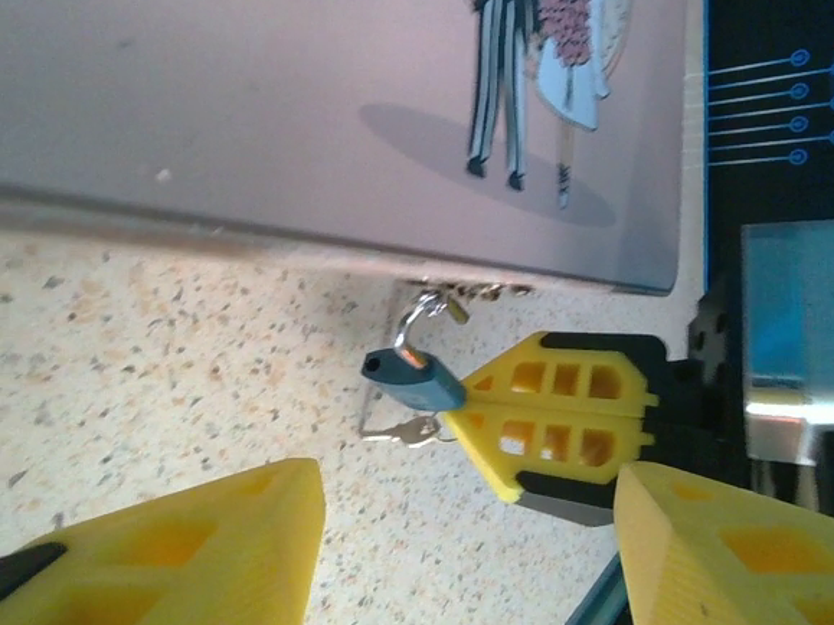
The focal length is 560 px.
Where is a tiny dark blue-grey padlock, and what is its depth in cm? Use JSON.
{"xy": [427, 388], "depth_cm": 16.2}
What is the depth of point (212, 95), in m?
0.07
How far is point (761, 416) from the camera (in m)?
0.10
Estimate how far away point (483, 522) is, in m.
0.27
